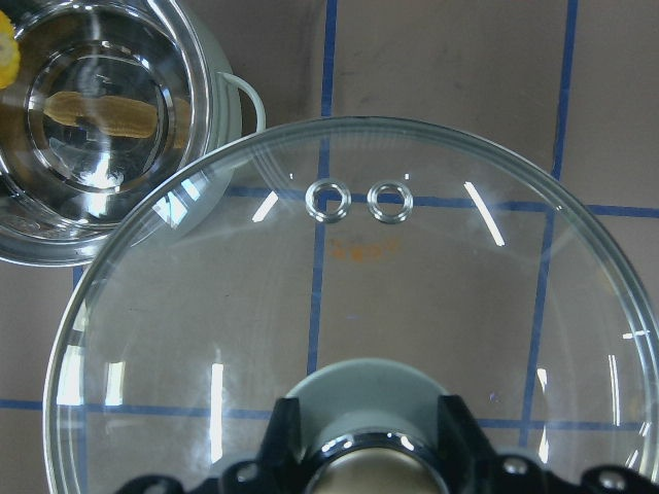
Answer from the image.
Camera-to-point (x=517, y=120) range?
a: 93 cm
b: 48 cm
b
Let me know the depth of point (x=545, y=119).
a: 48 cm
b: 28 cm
a
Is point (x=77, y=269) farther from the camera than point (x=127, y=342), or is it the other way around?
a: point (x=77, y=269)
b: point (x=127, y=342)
a
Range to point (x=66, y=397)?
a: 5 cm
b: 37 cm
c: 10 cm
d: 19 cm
d
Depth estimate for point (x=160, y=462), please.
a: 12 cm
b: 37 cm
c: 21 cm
c
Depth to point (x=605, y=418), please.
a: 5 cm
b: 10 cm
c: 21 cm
c
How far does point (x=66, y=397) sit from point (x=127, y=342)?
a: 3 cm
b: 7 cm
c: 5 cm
a
